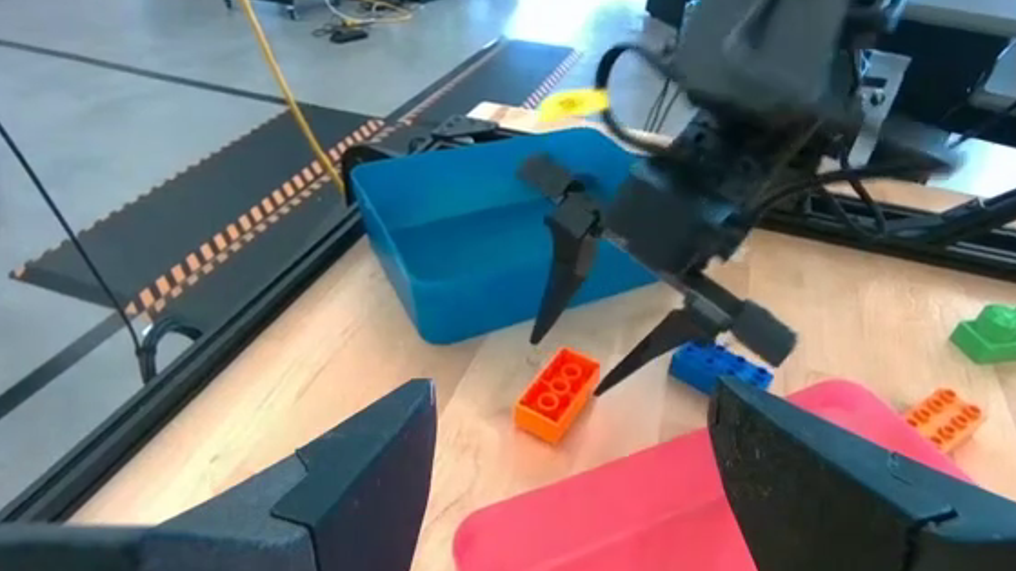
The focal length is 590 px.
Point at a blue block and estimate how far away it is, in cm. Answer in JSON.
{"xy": [700, 364], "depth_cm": 41.1}
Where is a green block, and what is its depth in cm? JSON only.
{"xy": [1007, 337], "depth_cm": 44.4}
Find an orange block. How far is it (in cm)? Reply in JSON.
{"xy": [551, 404], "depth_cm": 38.5}
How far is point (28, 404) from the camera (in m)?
1.424
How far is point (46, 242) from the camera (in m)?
1.919
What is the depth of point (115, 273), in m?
1.810
